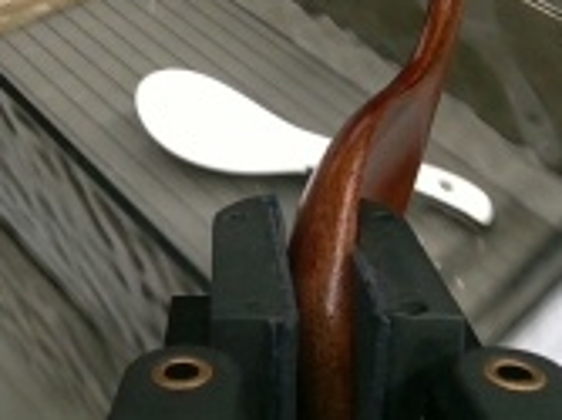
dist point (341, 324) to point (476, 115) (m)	0.23
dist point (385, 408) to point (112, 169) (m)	0.21
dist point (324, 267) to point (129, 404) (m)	0.03
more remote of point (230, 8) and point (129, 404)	point (230, 8)
